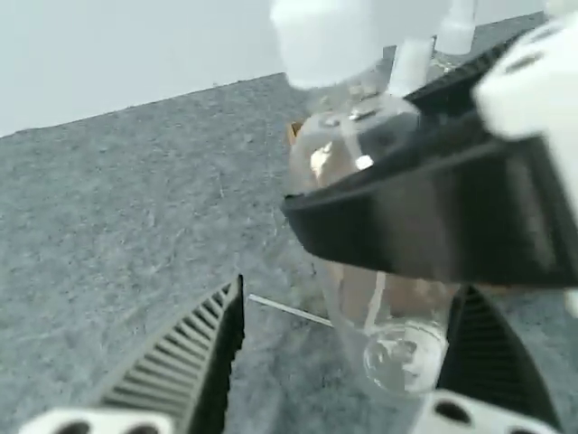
Is the spot at pixel 264,17 nearer the camera than the spot at pixel 121,184, or is it the reverse? Tell me briefly.
Answer:
I'd say the spot at pixel 121,184.
Estimate depth: the spot at pixel 217,185. I need it in cm. Tell me briefly.
Answer:
The spot at pixel 217,185 sits about 30.8 centimetres away.
For the spot at pixel 148,200 and the spot at pixel 199,405, whose distance to the camera is larger? Tell me briefly.
Answer:
The more distant is the spot at pixel 148,200.
